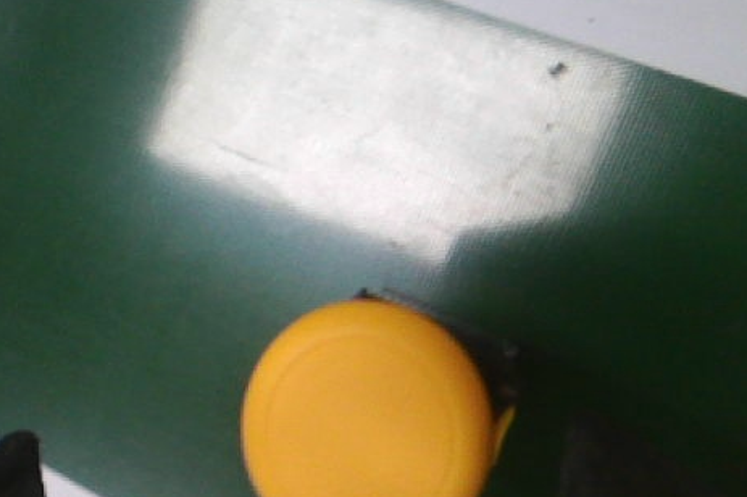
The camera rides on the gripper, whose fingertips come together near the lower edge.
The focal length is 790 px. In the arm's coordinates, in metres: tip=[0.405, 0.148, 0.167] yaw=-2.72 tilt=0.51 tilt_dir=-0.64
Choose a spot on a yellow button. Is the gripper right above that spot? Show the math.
Yellow button: at (368, 428)
Going straight down, the gripper lands at: (323, 482)
Offset right in the image ≈ 0.007 m
Offset up in the image ≈ 0.008 m
Image right, in the arm's axes = (cos(yaw), sin(yaw)) = (cos(-2.72), sin(-2.72)) = (-0.912, -0.409)
Image up, in the arm's axes = (-sin(yaw), cos(yaw)) = (0.409, -0.912)
Move = offset right × image right + offset up × image up = 0.007 × (-0.912, -0.409) + 0.008 × (0.409, -0.912) = (-0.003, -0.010) m
Goal = tip + move = (0.405, 0.148) + (-0.003, -0.010) = (0.402, 0.138) m
Length of the move = √((-0.003)² + (-0.010)²) = 0.010 m
Lined up (within 0.02 m)? 0.010 < 0.02, so yes
